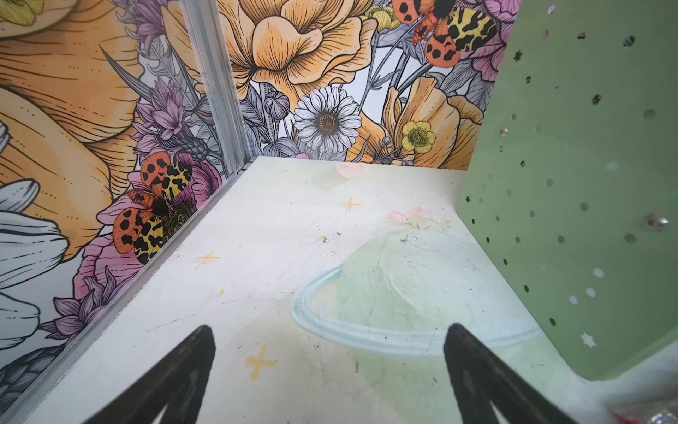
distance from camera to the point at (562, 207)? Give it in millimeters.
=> Around 183 mm.
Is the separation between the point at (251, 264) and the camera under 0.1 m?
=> Nope.
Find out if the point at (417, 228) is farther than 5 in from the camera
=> Yep.
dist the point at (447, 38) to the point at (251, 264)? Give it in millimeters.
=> Around 397 mm.
